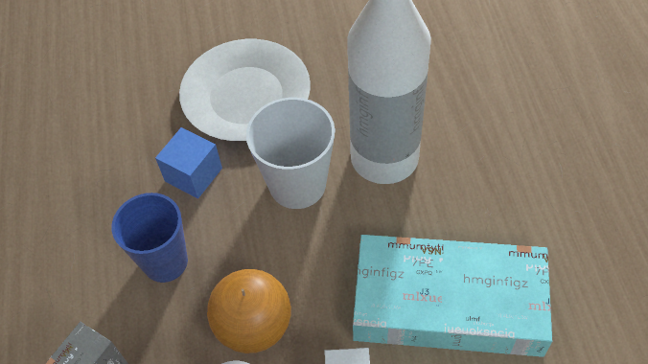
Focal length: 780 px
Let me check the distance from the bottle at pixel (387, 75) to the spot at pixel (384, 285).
approximately 7.8 inches
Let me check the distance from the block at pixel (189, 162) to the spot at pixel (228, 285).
approximately 6.5 inches
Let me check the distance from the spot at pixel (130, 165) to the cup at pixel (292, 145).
approximately 7.4 inches
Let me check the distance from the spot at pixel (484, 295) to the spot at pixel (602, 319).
approximately 4.9 inches
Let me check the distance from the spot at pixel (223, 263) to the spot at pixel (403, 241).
approximately 7.4 inches
